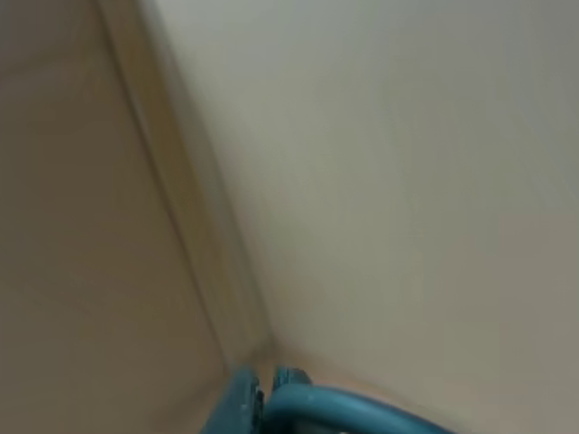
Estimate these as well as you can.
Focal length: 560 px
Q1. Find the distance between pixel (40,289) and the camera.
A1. 808 mm.

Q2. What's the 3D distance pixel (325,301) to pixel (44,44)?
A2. 560 mm.

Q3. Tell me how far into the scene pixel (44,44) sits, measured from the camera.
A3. 766 mm.

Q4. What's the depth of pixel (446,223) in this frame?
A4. 617 mm.

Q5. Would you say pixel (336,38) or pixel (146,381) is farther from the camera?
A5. Pixel (146,381).

